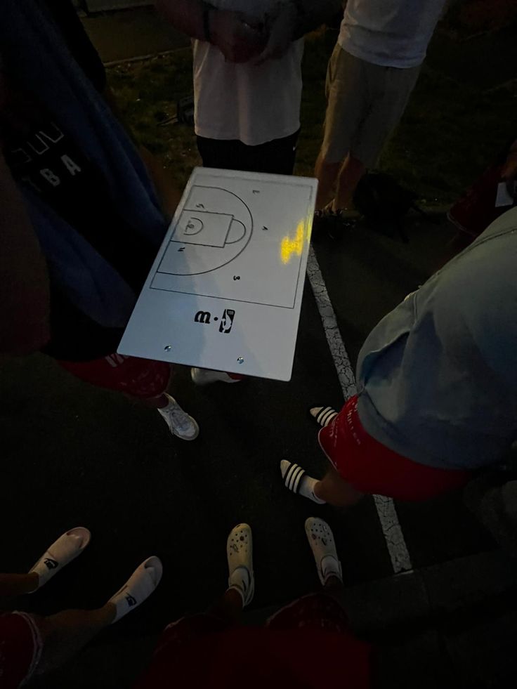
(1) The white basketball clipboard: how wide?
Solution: 11.6 in
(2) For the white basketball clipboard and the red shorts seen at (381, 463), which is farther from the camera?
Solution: The red shorts
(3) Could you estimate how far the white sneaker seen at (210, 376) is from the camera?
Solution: 72.5 in
